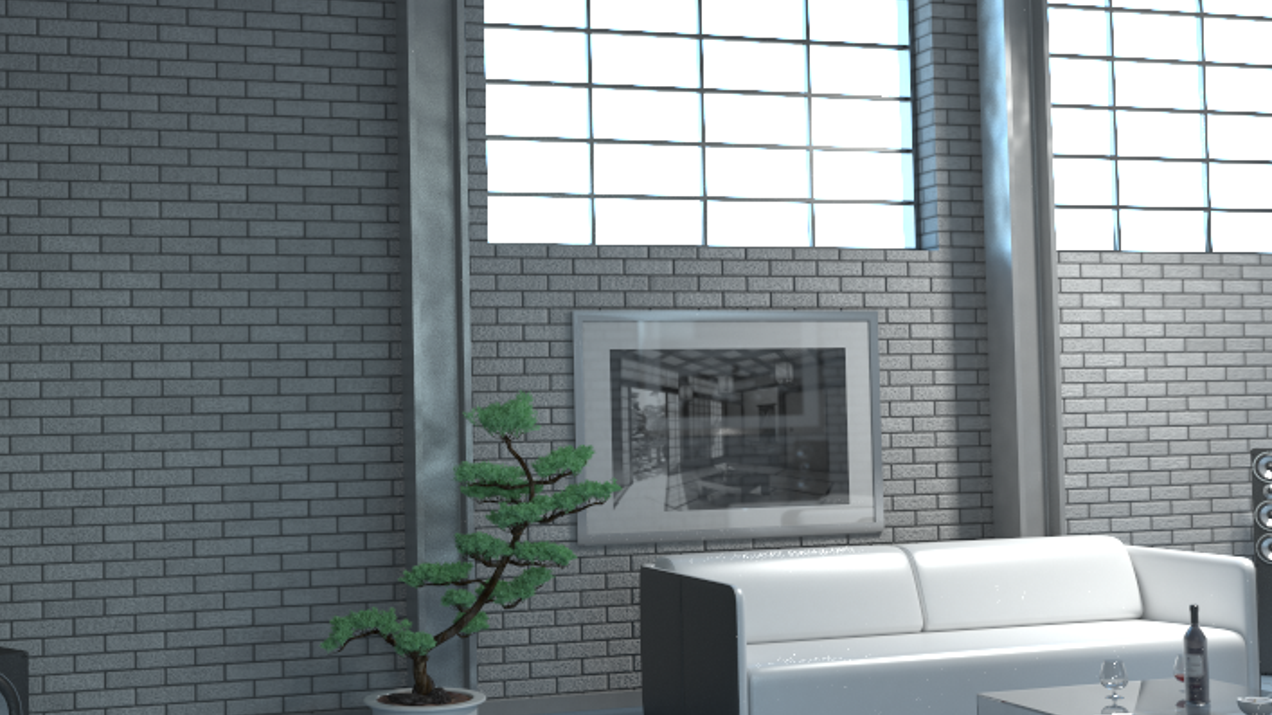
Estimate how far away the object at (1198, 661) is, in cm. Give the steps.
Endpoints: (1192, 604), (1198, 705)
Real span ≈ 32.9 cm
Span in pixels = √((1198 − 1192)² + (705 − 604)²) = 101 px
Focal length ≈ 1600 px
Distance = focal length × real span ÷ span in pixels = 1600 × 32.9 ÷ 101 = 521.2 cm
